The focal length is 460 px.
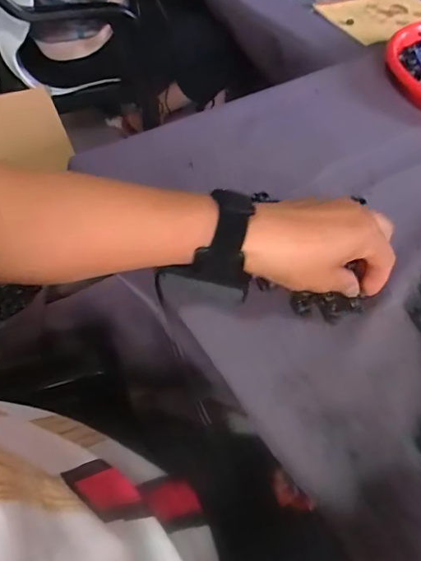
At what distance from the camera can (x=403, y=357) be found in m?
0.39

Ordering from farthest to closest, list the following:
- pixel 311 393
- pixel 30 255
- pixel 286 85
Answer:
pixel 286 85 → pixel 311 393 → pixel 30 255

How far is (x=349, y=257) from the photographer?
1.071 ft

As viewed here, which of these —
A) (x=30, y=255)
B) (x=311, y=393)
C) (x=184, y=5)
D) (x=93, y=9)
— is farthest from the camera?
(x=184, y=5)

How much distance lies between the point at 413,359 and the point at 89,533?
0.28 meters

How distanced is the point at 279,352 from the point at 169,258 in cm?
13.3

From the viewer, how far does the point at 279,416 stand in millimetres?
369

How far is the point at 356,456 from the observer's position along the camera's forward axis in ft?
1.14

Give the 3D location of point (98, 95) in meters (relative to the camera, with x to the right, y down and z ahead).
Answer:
(-0.248, -0.409, 1.009)

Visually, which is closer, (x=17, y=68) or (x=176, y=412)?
(x=176, y=412)

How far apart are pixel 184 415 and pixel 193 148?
0.997 feet

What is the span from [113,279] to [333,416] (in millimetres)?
272

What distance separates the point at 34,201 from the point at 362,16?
78.9 centimetres

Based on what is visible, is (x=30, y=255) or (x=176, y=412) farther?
(x=176, y=412)

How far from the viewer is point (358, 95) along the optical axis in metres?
0.60

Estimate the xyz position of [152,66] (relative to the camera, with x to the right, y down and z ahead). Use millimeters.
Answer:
(-129, -473, 1016)

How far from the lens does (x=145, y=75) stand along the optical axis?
3.360 feet

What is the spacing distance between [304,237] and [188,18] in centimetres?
85.7

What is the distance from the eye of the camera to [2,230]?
0.955ft

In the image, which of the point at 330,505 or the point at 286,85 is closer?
the point at 330,505

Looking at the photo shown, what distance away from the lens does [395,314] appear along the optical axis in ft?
1.36

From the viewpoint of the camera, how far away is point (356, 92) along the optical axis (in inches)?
23.79

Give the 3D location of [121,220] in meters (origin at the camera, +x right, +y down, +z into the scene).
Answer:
(-0.059, -0.039, 0.301)
